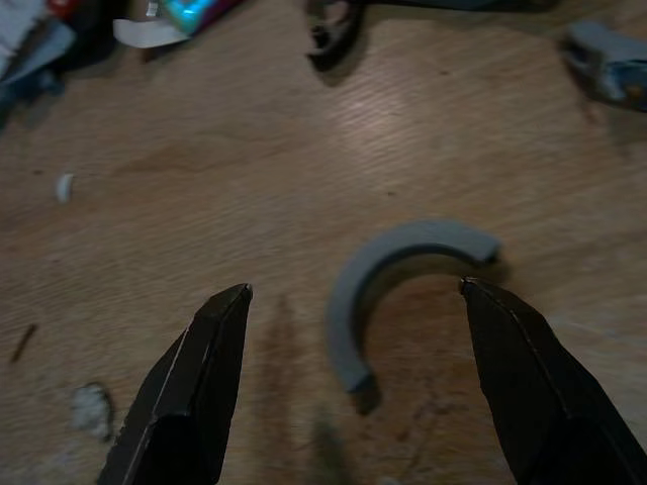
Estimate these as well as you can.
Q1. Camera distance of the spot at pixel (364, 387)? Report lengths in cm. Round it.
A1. 13

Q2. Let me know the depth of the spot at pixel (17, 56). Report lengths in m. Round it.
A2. 0.25

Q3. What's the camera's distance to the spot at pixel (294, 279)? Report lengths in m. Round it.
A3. 0.15

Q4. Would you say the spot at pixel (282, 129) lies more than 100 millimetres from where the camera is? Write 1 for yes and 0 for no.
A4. 1

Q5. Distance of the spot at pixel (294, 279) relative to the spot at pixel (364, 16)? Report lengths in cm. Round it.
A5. 12

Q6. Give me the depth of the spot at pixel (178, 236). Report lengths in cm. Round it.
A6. 17

